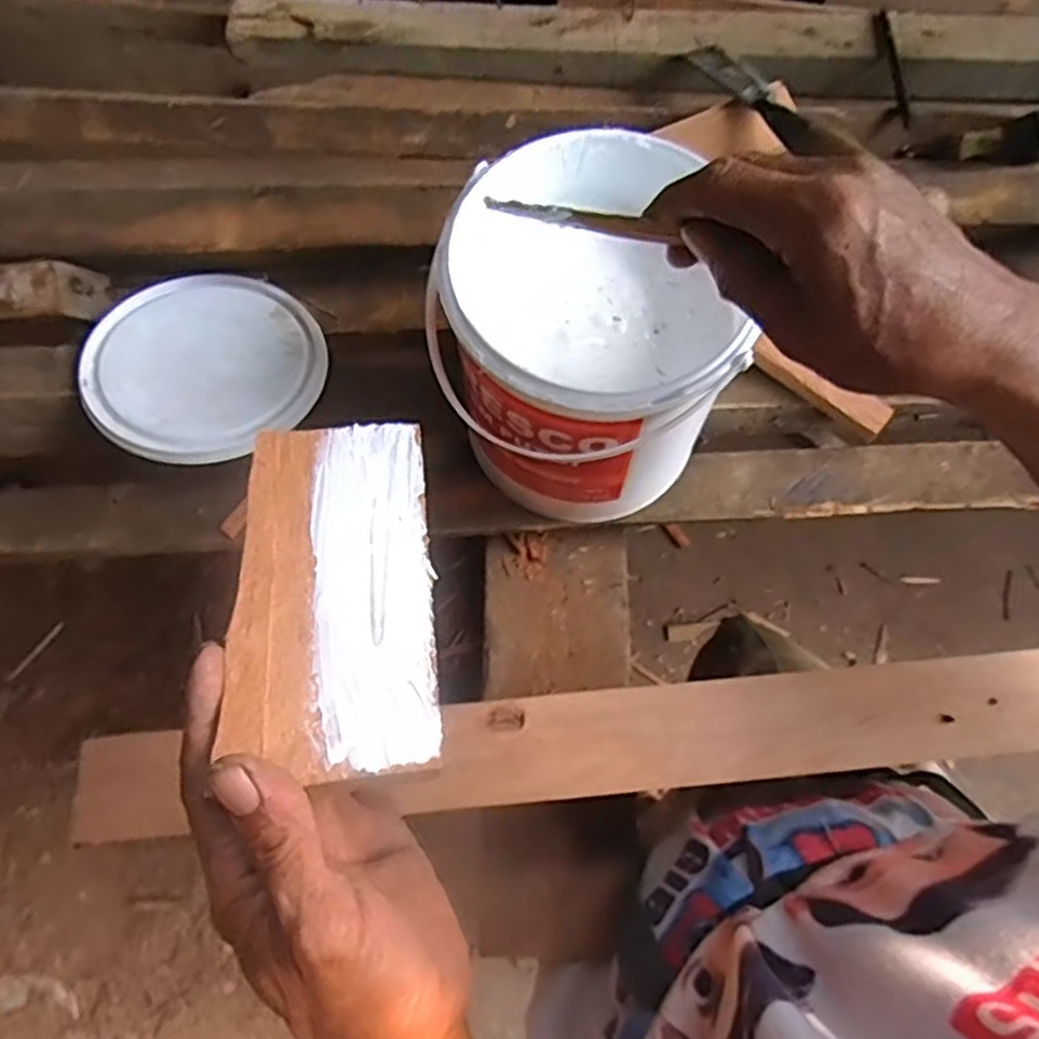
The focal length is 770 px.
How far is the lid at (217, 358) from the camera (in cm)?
58.4
